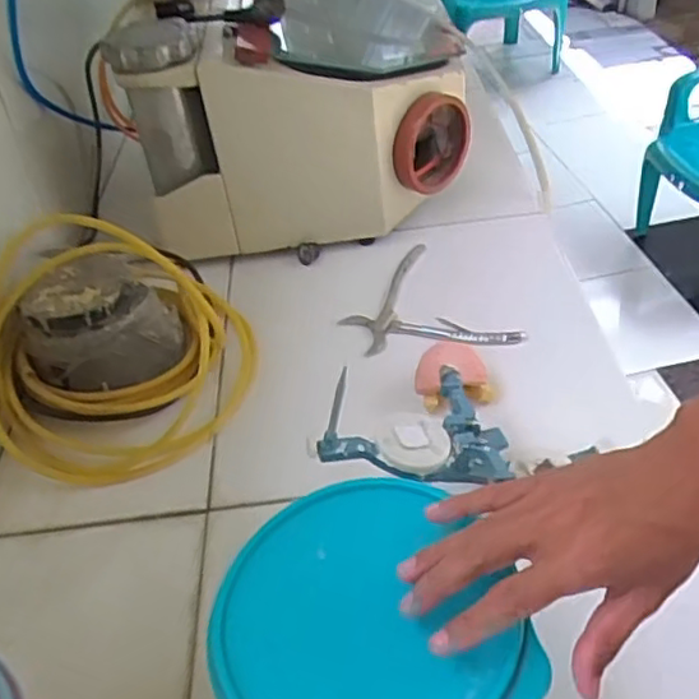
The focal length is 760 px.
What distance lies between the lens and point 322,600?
16.45 inches

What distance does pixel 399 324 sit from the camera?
0.801 m

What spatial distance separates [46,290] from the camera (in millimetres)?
735

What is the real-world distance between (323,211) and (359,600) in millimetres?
564

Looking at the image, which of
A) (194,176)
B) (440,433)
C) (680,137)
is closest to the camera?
(440,433)

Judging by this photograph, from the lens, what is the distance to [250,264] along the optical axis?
90.6 cm

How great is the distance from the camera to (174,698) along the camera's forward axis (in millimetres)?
536

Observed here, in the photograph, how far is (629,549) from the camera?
358 mm

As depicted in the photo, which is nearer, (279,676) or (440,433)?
(279,676)

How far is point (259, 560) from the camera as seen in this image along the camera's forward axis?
17.11 inches

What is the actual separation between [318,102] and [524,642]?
59.9 centimetres

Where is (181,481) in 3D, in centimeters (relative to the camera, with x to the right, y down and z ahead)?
(-14.8, 11.6, 68.0)

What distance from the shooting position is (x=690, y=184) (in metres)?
1.794

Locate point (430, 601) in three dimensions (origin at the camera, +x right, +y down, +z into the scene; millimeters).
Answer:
(40, 125, 381)

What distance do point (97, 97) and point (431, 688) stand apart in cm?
85.7

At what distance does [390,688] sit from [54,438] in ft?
1.455

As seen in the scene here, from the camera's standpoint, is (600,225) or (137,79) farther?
(600,225)

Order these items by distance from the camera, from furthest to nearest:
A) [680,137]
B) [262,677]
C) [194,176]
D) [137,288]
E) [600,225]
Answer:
[600,225]
[680,137]
[194,176]
[137,288]
[262,677]

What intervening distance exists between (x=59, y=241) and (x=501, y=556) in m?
0.660

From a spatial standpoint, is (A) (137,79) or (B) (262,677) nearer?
(B) (262,677)

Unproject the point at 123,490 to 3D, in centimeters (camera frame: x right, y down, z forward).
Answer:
(-19.8, 12.3, 67.6)

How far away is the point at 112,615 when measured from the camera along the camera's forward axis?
1.951ft

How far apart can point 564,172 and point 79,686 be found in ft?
8.013
